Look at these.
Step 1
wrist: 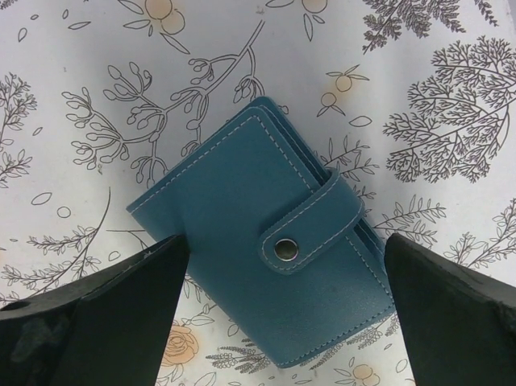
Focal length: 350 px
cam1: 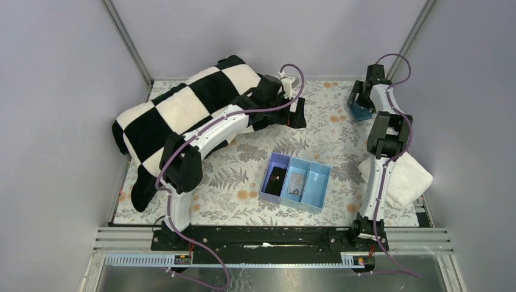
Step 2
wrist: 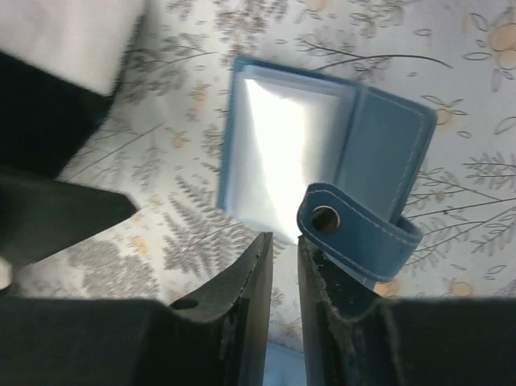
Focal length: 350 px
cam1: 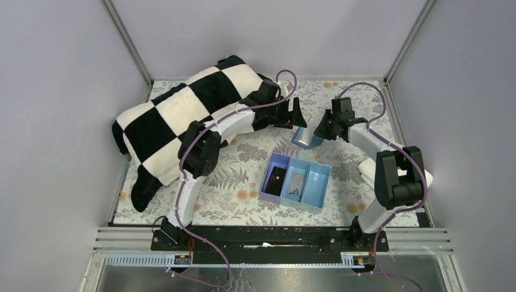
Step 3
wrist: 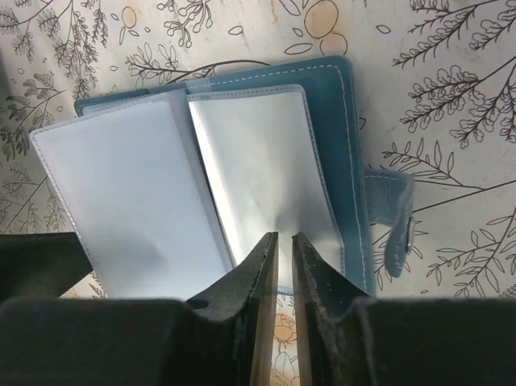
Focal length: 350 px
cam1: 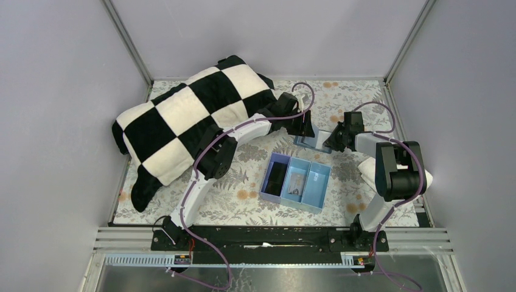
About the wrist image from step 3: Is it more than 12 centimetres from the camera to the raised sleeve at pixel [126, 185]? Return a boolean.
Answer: true
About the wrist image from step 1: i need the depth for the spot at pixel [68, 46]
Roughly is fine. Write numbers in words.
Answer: fifteen centimetres
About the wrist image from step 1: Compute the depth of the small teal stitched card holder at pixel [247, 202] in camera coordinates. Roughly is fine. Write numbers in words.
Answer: fourteen centimetres
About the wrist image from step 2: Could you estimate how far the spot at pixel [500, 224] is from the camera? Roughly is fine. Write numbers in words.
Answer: seventeen centimetres
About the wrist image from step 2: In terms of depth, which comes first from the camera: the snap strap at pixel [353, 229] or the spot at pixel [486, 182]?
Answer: the snap strap at pixel [353, 229]
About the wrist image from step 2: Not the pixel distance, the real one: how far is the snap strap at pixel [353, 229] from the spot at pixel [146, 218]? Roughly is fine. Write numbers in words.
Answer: twenty-two centimetres
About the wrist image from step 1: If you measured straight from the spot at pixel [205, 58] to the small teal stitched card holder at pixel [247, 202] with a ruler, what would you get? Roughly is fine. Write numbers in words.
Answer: six centimetres
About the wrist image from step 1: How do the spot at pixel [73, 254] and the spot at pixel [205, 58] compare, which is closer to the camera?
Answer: the spot at pixel [205, 58]
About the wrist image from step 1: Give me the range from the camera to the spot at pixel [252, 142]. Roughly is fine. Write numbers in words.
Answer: thirteen centimetres
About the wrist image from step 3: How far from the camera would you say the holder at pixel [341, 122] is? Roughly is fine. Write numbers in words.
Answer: twelve centimetres
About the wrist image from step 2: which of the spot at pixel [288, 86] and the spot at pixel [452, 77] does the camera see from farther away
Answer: the spot at pixel [288, 86]
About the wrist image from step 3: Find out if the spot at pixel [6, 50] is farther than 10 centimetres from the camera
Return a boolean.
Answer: true
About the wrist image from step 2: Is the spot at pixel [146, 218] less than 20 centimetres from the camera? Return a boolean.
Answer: false
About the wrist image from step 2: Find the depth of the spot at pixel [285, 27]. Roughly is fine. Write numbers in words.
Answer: twenty centimetres
